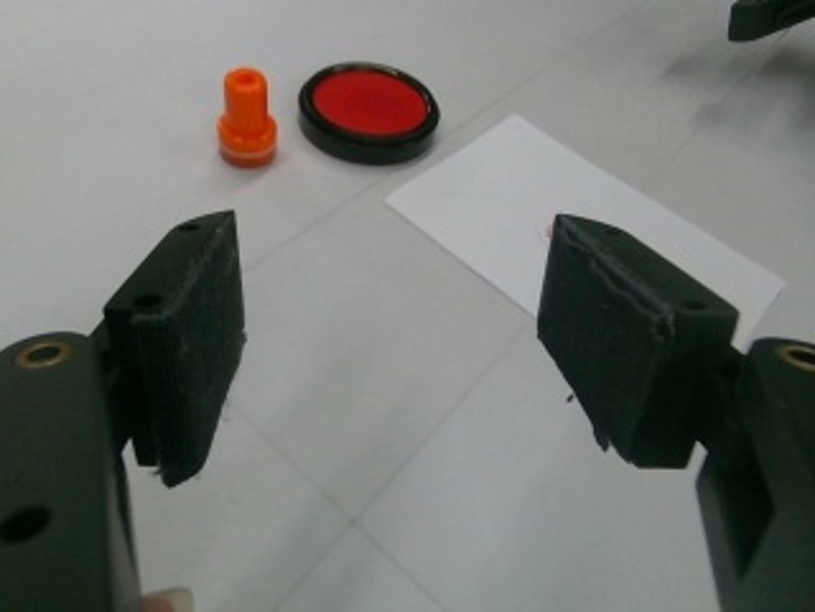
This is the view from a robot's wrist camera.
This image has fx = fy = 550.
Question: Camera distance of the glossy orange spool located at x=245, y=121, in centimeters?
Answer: 23.1

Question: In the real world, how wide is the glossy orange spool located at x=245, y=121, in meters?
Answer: 0.022

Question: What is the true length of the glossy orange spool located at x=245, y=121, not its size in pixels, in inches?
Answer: 1.6

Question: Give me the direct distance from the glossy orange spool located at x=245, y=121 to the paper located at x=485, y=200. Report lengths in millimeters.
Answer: 110

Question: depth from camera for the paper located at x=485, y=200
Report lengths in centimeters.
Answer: 25.0

